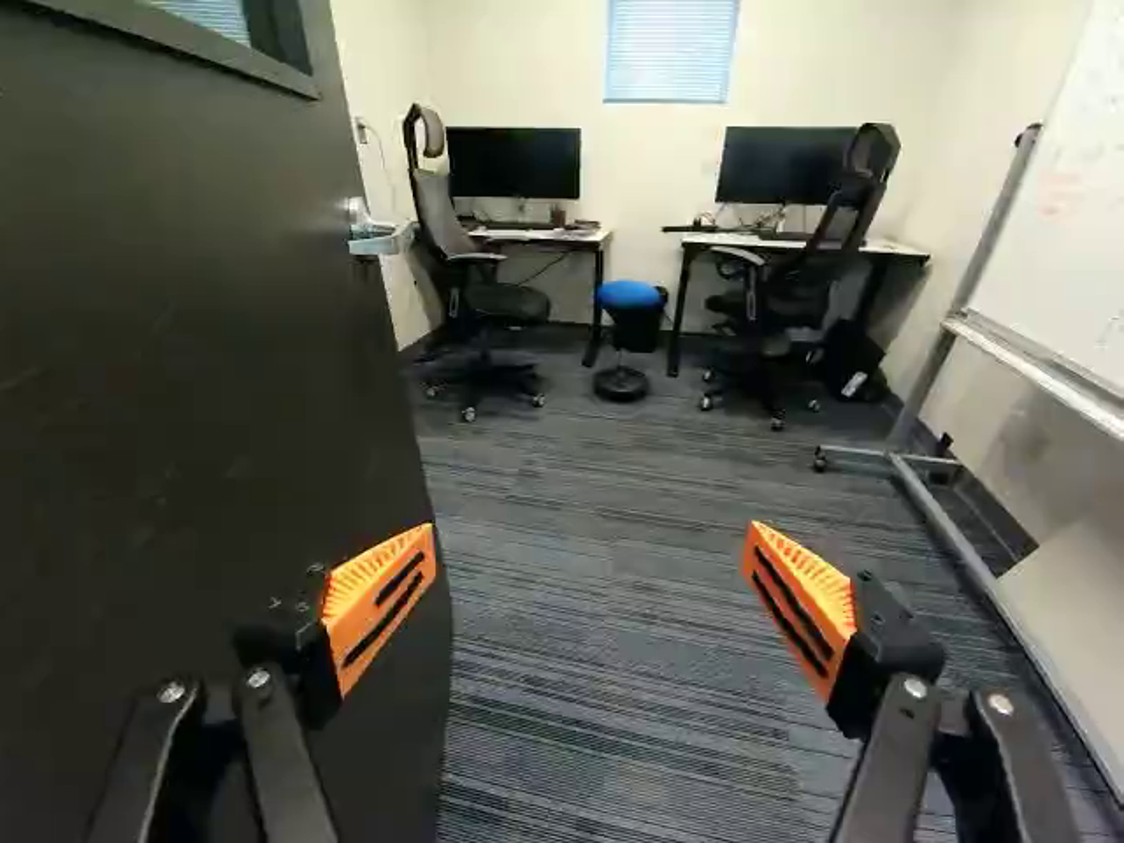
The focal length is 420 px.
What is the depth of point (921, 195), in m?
2.229
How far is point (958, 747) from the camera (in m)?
0.099
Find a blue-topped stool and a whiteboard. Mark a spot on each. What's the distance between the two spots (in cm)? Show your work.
Blue-topped stool: pixel (634, 306), depth ≈ 204.0 cm
Whiteboard: pixel (1051, 281), depth ≈ 106.9 cm
Difference across the image ≈ 99.3 cm
Depth difference = 204.0 − 106.9 = 97.1 cm
Distance = √(difference across the image² + depth difference²) = √(99.3² + 97.1²) = 138.9 cm
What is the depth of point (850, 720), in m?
0.114
